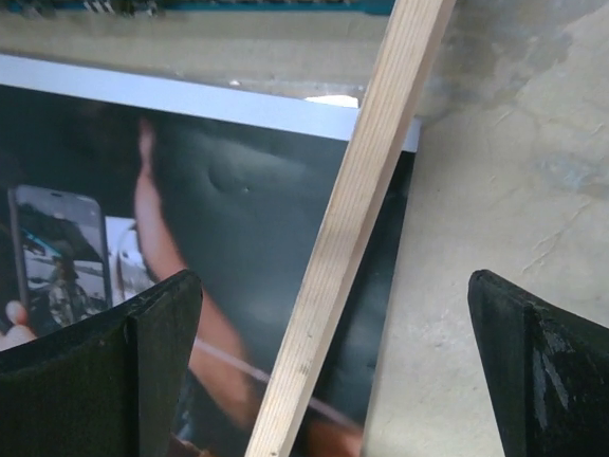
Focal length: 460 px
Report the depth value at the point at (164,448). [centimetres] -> 12.3 centimetres
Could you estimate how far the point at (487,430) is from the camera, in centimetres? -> 24.3 centimetres
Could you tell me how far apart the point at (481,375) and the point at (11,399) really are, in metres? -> 0.226 metres
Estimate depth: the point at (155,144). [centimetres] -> 26.3 centimetres
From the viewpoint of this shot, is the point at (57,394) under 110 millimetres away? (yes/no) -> yes
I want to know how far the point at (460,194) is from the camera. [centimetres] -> 22.2 centimetres
